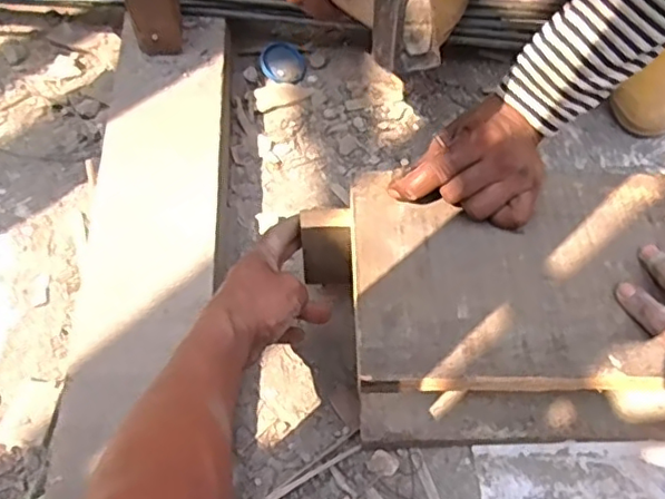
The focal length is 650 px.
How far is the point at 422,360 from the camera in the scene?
452mm

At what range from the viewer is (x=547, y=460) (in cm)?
55.8

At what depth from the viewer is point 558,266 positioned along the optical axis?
19.57 inches

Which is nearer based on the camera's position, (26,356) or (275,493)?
(275,493)

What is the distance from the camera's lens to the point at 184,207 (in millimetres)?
625

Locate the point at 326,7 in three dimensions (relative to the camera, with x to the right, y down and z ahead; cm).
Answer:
(-0.4, -17.8, 47.7)

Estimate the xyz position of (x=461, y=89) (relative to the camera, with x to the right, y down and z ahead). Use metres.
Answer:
(0.161, -0.199, 0.800)

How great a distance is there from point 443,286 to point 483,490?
7.53 inches

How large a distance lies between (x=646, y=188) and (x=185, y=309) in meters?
0.408

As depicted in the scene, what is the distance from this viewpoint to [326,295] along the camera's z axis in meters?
0.636

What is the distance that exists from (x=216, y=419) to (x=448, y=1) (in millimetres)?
563

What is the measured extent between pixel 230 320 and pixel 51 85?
0.487 meters

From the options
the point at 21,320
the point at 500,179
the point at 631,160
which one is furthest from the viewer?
the point at 631,160

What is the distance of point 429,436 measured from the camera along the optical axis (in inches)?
21.48

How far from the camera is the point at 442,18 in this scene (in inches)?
28.67

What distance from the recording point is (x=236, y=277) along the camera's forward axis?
0.473 metres

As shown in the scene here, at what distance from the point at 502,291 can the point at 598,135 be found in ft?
1.218

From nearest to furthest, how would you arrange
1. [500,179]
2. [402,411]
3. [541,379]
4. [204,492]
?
[204,492], [541,379], [500,179], [402,411]

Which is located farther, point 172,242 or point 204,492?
point 172,242

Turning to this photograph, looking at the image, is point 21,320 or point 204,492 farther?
point 21,320

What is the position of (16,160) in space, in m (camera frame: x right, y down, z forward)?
(-0.342, -0.096, 0.715)

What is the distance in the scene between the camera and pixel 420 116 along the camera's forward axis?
779 millimetres

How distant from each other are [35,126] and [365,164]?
0.373 meters
